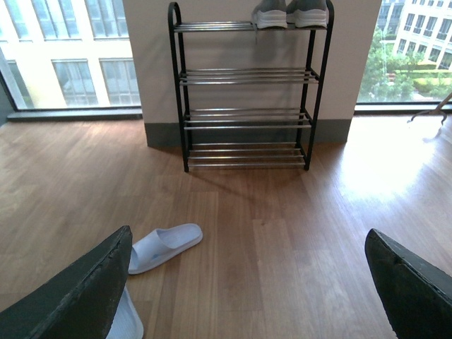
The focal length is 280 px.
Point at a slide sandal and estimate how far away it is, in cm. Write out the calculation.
Position in the image: (162, 244)
Edges: (153, 231), (169, 259)
Apparent size = √((169 − 153)² + (259 − 231)²) = 32 px
Physical size ≈ 8.2 cm
Depth = focal length × physical size / apparent size = 280 × 8.2 / 32 = 71.8 cm
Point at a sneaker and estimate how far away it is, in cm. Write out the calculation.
Position in the image: (305, 13)
Edges: (287, 13), (325, 13)
Apparent size = 325 − 287 = 38 px
Physical size ≈ 11.2 cm
Depth = focal length × physical size / apparent size = 280 × 11.2 / 38 = 82.5 cm
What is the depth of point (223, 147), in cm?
124.6
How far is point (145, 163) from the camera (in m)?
1.164
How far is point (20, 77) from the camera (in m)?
1.508
